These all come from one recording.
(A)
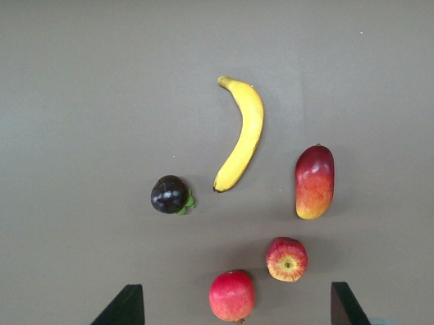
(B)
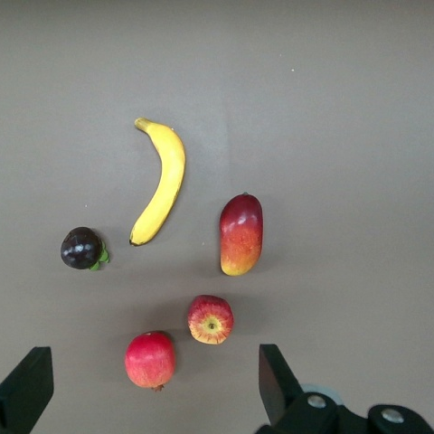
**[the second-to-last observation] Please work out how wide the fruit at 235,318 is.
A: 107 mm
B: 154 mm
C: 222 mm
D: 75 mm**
D

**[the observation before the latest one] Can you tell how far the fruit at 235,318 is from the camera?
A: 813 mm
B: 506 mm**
B

